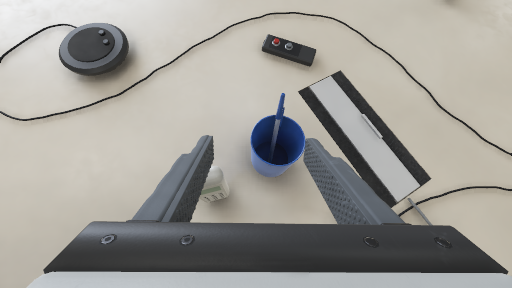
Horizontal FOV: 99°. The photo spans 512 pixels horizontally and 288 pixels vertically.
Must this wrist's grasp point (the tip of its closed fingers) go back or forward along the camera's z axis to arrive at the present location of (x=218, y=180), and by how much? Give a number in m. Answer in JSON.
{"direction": "forward", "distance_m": 0.043}

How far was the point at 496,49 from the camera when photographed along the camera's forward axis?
54.9cm

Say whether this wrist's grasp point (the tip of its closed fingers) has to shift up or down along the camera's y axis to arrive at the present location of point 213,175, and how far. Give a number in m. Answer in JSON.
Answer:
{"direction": "down", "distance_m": 0.031}

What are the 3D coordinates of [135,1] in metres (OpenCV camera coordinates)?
(-0.295, -0.349, 0.536)

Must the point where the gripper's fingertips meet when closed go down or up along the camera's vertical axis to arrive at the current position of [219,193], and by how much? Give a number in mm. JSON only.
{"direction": "down", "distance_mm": 67}

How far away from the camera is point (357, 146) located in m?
0.435

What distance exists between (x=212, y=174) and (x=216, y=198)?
0.120 metres

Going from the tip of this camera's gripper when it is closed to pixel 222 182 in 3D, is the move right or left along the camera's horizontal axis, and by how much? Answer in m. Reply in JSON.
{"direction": "left", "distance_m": 0.044}

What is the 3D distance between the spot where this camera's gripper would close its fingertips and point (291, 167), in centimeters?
21.8

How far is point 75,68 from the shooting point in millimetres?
428

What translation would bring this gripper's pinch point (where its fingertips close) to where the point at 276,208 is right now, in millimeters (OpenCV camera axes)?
(33, 109, 177)

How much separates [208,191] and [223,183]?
22mm

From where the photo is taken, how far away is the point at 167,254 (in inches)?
2.48

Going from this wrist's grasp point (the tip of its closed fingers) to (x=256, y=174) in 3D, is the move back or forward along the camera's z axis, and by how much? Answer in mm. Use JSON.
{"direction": "forward", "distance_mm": 196}

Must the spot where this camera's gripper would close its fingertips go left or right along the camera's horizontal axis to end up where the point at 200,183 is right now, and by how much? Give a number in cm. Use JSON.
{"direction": "left", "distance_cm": 4.1}

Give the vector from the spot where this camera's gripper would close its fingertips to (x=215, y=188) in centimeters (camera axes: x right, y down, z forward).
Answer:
(-5.3, 5.1, 6.3)

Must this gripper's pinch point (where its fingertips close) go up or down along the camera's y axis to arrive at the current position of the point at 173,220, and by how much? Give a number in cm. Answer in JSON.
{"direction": "down", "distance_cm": 3.0}

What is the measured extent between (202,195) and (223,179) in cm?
5.1

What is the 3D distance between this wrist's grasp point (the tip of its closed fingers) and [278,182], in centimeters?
20.8

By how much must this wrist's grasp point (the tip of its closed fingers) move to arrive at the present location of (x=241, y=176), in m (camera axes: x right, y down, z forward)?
(-0.030, 0.055, 0.193)
